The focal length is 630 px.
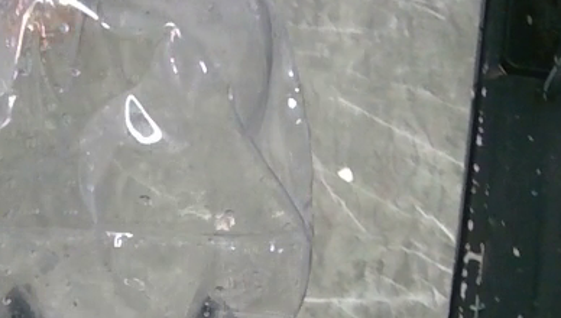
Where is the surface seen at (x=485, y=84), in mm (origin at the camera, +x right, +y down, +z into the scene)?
(135, -48, 469)

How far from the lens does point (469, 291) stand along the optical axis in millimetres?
397

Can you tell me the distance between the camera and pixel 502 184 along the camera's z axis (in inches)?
17.06

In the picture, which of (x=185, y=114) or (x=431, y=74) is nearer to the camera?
(x=185, y=114)

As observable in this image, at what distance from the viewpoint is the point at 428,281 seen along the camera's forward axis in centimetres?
40.1

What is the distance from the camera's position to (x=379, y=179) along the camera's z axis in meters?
0.432

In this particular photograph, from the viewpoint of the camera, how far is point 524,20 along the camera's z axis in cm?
48.6

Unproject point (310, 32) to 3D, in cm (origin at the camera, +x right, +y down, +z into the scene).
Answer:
(1.9, -9.1, 48.6)

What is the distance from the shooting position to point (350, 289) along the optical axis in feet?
1.293

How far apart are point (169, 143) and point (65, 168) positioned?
0.014 metres

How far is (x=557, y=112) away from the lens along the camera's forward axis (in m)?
0.459

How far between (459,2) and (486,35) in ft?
0.113

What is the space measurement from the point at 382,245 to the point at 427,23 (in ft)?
0.578

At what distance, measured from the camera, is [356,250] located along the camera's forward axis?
0.407 meters

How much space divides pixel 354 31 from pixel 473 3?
0.288ft

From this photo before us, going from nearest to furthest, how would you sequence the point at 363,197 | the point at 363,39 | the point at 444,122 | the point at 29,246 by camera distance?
1. the point at 29,246
2. the point at 363,197
3. the point at 444,122
4. the point at 363,39

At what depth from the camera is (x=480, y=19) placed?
0.498 meters

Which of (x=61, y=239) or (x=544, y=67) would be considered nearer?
(x=61, y=239)

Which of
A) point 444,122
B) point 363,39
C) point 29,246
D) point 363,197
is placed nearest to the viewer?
point 29,246

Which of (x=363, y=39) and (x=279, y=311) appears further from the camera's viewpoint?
(x=363, y=39)

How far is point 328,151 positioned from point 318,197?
0.116 ft

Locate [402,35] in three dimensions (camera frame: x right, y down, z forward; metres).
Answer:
(0.084, -0.087, 0.488)

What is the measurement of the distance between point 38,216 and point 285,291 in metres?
0.036
